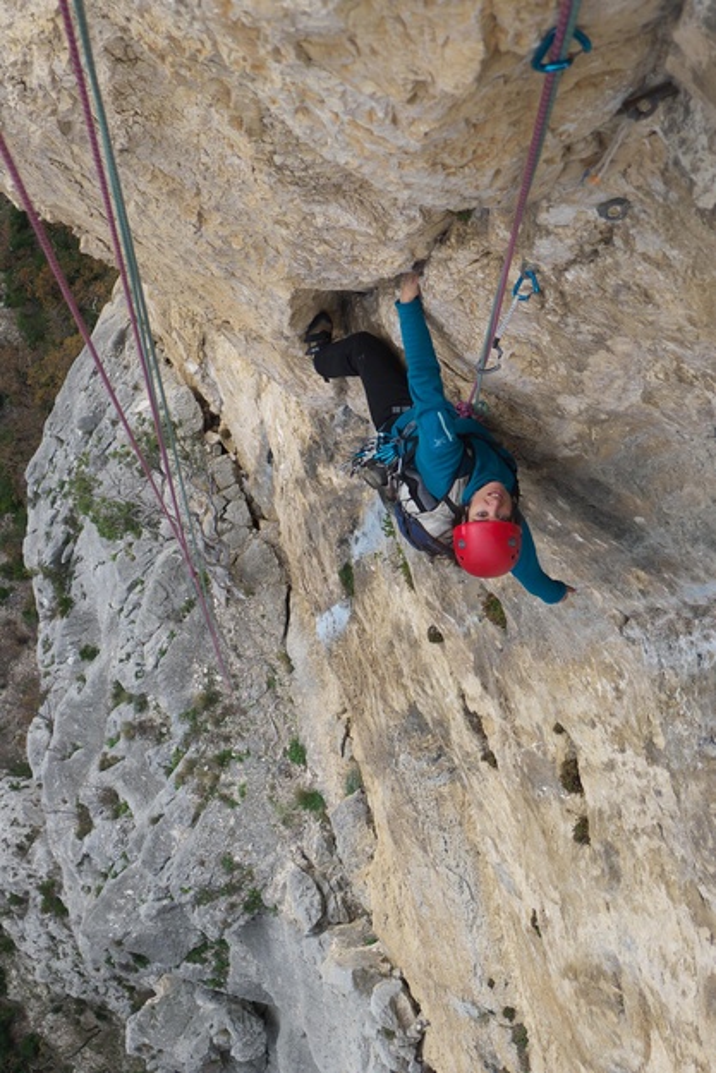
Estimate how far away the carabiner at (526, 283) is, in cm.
467.2
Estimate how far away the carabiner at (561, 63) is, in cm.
321.9
